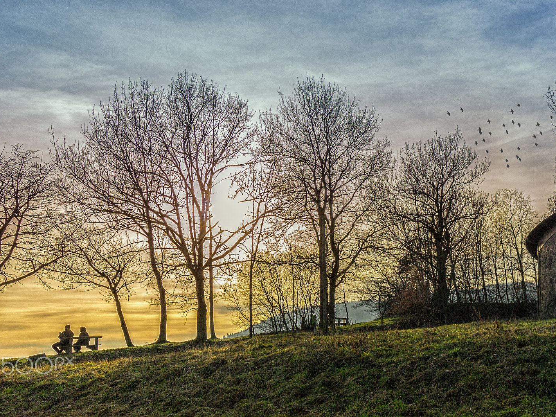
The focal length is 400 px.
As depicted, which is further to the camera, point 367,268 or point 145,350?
point 367,268

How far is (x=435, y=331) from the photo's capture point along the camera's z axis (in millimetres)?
10523

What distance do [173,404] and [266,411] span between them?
2.28 m

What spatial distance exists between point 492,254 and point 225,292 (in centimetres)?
2283

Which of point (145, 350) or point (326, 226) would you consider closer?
point (145, 350)

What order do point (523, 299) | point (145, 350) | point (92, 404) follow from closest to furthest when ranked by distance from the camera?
point (92, 404), point (145, 350), point (523, 299)

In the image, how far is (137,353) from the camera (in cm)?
1565

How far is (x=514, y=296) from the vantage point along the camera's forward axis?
3385cm

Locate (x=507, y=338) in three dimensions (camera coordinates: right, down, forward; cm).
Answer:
(455, 258, 779)

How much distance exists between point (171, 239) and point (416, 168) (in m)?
15.2

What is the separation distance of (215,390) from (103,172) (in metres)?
12.1

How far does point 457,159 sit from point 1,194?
78.7 ft

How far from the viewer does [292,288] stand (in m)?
28.1

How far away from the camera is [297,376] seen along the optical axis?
26.8 ft

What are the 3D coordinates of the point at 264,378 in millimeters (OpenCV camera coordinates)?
(-280, 3624, 8544)

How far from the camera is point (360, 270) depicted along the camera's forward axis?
23935mm

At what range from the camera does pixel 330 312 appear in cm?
2122

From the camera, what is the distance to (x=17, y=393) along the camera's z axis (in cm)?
1054

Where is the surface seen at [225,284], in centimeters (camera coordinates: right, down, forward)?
(-351, 508, 2700)

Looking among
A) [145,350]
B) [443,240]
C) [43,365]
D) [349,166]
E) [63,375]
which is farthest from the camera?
[443,240]

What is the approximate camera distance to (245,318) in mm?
29322

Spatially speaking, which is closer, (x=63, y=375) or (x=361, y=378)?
(x=361, y=378)

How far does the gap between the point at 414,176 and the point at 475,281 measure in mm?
9645
